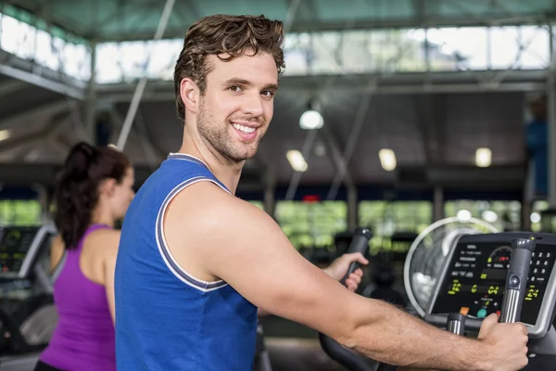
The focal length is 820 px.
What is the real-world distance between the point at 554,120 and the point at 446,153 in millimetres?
3838

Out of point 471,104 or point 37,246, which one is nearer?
point 37,246

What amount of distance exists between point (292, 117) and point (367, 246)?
16.3 meters

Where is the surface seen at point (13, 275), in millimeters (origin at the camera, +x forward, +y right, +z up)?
(4449, -1431, -484)

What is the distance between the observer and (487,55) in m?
15.6

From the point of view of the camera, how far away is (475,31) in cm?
1562

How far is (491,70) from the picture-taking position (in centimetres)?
1573

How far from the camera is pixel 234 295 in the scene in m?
1.32

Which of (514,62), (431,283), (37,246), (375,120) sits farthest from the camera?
(375,120)

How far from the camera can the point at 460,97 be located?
16.9 m

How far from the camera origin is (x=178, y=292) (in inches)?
51.2

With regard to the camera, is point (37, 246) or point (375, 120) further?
point (375, 120)

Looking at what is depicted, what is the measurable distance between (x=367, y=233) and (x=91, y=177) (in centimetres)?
99

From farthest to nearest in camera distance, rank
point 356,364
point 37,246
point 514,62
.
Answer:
point 514,62 → point 37,246 → point 356,364

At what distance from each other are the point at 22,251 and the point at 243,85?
3.42 meters

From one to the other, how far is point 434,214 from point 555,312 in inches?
691

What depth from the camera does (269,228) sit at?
1256 mm

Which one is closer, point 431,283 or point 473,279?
point 473,279

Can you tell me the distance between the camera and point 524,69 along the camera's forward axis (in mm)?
15891

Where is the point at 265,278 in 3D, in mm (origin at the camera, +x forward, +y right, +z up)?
(1258, -19, -142)

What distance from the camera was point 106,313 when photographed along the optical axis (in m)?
2.40

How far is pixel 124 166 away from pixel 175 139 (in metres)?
16.8

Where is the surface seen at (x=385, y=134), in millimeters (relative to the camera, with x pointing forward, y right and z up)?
(18422, 2397, 1131)
